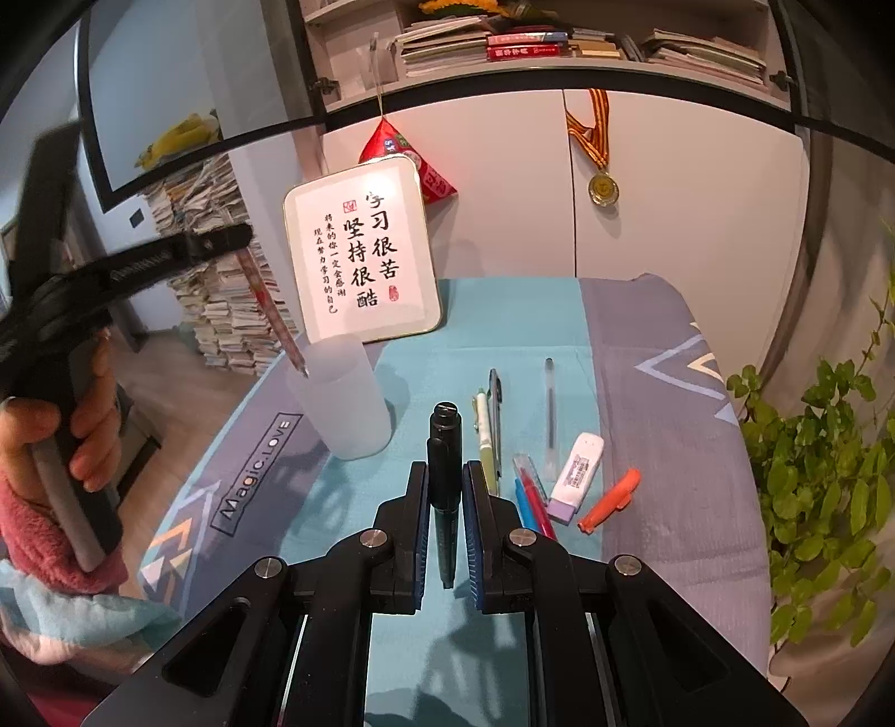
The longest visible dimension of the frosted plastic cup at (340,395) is 4.4 in.
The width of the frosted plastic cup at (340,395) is 2.7 in.
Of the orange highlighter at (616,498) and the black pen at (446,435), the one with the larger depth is the orange highlighter.
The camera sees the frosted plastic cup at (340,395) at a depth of 10.3 in.
